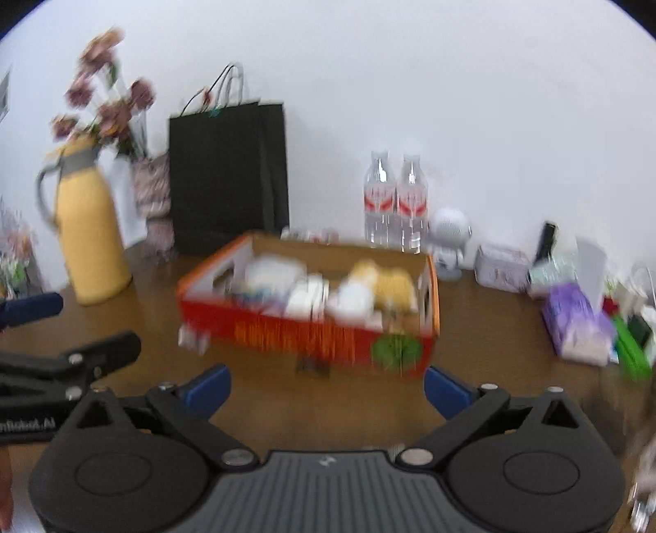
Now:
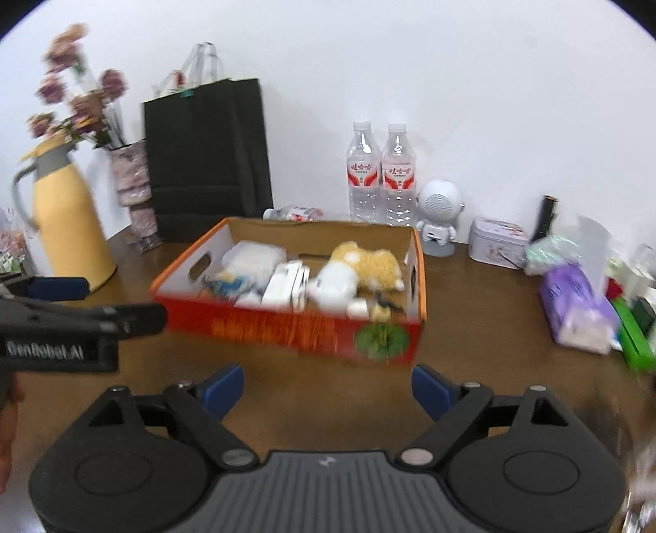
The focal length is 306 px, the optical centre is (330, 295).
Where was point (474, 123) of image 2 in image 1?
[482, 154]
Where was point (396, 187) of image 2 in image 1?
[409, 213]
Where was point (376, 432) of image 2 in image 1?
[394, 433]
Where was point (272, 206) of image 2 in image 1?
[288, 227]
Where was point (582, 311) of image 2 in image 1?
[582, 326]
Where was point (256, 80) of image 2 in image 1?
[281, 105]
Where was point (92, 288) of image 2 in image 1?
[108, 293]
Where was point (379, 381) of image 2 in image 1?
[395, 388]
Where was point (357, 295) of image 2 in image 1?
[373, 309]
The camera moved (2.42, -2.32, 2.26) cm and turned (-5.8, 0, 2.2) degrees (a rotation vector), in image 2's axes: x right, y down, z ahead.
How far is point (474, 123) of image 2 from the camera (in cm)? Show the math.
Same point in image 1: (482, 154)
Lens distortion: too large to triangulate
Depth by eye ~ 44.0 cm
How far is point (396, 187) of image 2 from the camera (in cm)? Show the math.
Same point in image 1: (409, 213)
Lens distortion: too large to triangulate
Depth by eye ~ 49.9 cm
